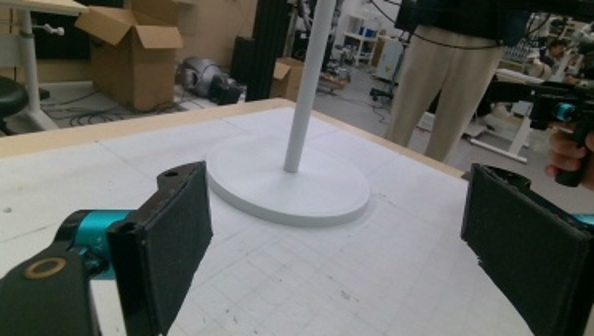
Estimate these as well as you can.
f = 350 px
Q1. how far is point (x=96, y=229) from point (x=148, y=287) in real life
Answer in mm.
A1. 18 mm.

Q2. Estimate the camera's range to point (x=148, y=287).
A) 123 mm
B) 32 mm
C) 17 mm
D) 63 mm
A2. D)

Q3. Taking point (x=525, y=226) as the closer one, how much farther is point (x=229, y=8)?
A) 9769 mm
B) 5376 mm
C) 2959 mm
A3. C)

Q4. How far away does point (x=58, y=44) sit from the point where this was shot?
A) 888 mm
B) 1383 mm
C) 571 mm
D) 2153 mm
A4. D)

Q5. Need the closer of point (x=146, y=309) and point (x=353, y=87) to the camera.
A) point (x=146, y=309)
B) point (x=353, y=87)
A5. A)

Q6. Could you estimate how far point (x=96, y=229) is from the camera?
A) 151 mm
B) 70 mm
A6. B)

